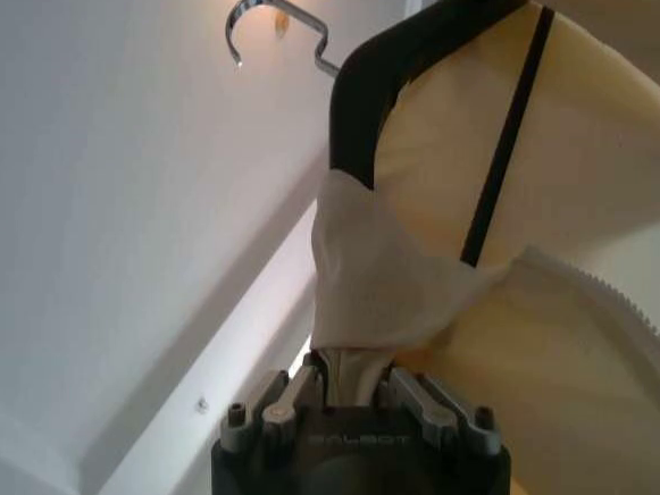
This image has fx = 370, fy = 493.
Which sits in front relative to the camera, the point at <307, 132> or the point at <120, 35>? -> point at <120, 35>
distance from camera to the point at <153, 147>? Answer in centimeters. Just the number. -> 173
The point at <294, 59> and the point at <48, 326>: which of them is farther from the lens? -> point at <294, 59>
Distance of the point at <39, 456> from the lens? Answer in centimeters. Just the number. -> 167
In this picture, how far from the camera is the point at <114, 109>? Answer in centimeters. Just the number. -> 150
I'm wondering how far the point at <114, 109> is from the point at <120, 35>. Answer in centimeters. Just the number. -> 22
